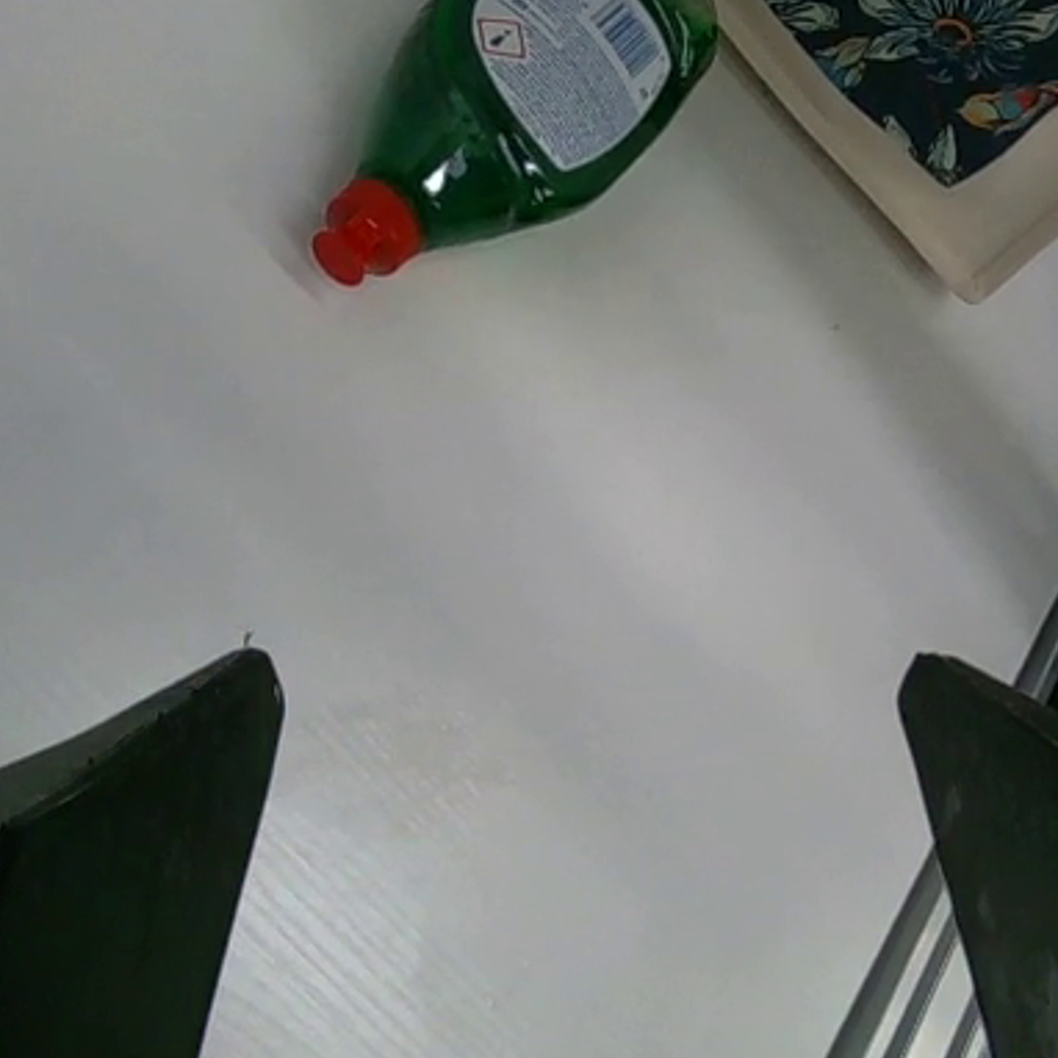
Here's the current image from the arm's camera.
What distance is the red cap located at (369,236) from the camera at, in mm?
343
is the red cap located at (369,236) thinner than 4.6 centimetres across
Yes.
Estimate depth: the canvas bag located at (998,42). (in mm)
441
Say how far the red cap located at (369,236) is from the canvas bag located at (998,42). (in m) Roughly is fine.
0.28
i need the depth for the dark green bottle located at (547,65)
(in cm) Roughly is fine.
39
